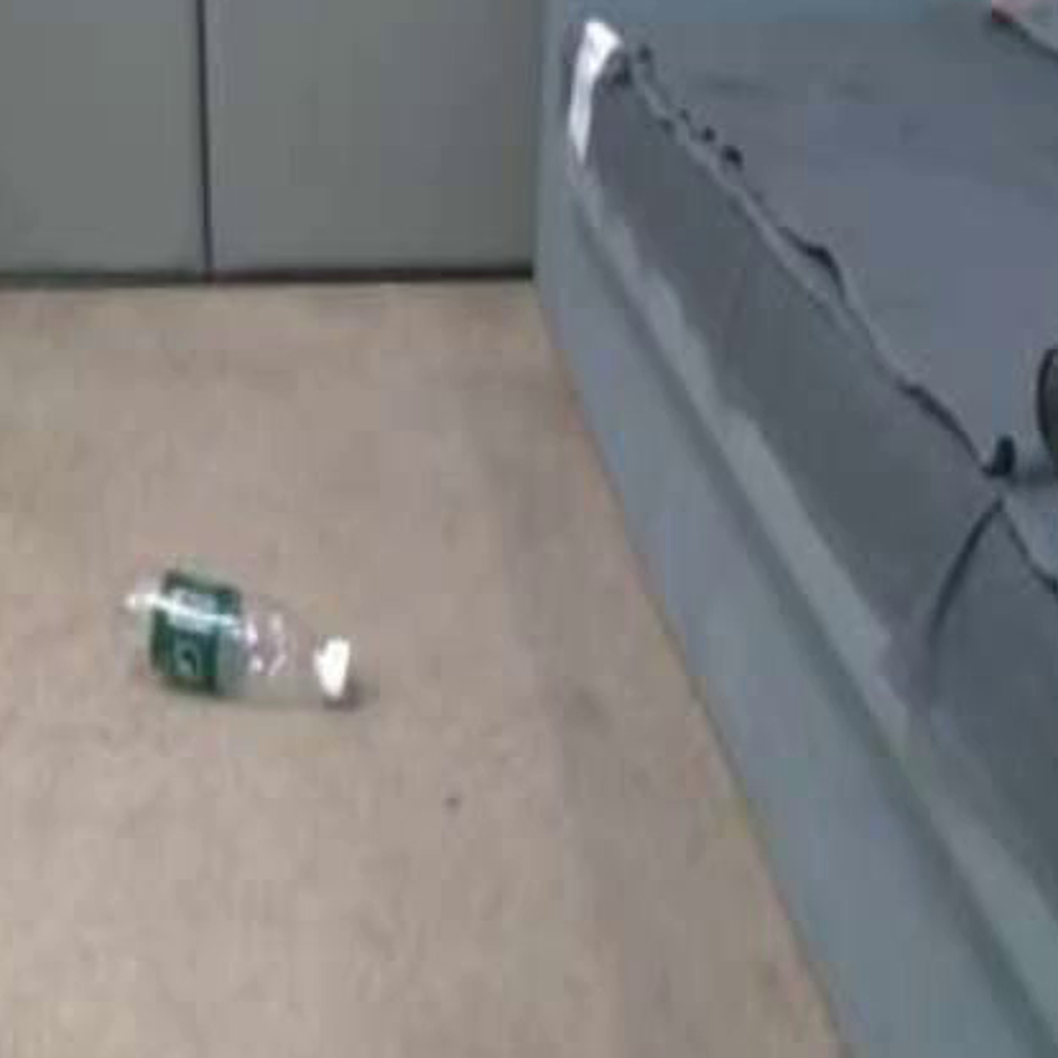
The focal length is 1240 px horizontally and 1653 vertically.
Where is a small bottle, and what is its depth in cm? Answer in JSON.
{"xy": [215, 641], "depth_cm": 96.8}
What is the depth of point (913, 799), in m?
0.605
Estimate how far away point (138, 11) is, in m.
1.572
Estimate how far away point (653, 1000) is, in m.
0.759
